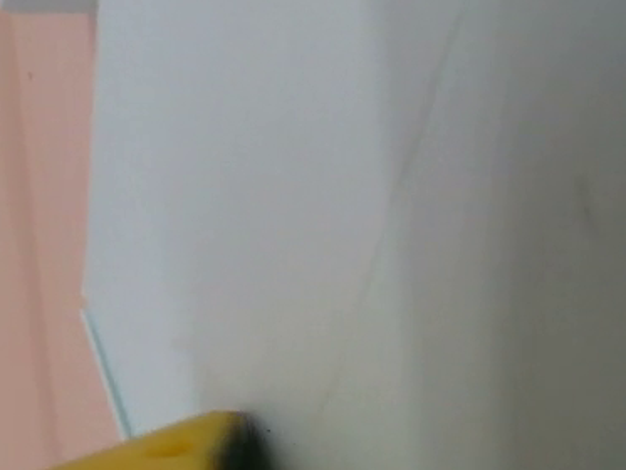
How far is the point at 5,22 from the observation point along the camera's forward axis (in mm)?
511

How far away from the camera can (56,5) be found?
26.4 cm

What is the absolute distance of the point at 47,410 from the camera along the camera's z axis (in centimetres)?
52.9

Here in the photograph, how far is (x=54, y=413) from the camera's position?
52.7 centimetres

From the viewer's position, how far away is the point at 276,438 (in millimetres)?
92

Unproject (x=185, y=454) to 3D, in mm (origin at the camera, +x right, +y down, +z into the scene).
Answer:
(-15, 26, 81)

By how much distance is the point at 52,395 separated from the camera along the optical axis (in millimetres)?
525

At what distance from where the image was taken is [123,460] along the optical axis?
79 millimetres

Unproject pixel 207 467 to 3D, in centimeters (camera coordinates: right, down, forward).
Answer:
(-1.2, 2.6, 7.6)

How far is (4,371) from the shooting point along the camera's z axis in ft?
1.69

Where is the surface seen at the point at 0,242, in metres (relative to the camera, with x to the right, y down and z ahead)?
(-0.234, 0.005, 0.512)

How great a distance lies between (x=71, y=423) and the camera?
47.4 cm
